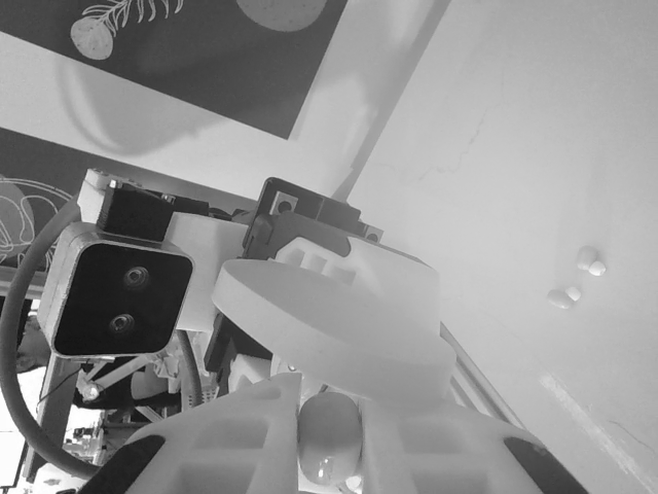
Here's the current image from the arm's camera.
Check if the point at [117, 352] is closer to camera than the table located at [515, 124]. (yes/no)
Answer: Yes
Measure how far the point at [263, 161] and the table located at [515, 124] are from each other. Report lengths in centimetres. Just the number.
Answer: 40.7
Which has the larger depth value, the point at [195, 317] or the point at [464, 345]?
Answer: point at [464, 345]
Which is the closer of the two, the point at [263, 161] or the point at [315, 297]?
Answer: point at [315, 297]
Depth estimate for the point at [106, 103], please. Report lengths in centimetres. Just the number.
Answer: 57.6
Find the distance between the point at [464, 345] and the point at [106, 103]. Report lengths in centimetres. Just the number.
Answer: 58.2
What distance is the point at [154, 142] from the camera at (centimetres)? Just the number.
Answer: 62.6
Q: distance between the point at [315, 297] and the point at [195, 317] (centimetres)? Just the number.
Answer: 10.7
